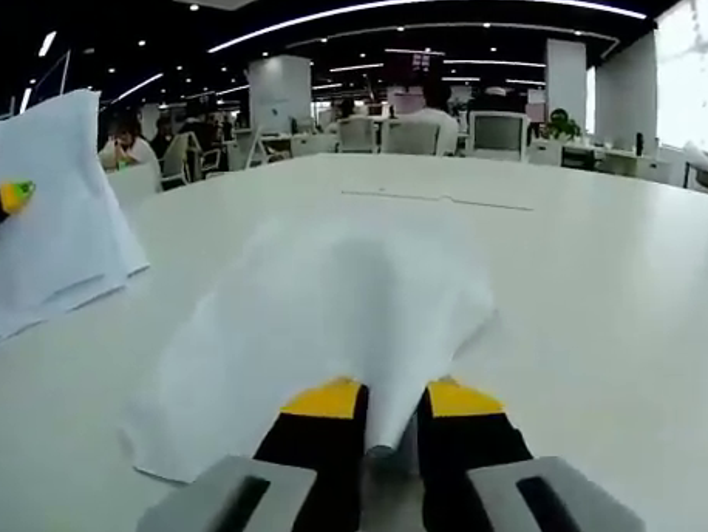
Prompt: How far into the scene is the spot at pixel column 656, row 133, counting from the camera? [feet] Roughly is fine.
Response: 8 ft.

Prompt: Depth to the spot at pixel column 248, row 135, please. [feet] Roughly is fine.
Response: 12 ft.

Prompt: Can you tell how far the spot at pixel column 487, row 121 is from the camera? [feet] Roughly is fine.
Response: 7 ft.

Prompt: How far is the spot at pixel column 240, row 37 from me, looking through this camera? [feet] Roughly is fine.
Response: 13 ft.

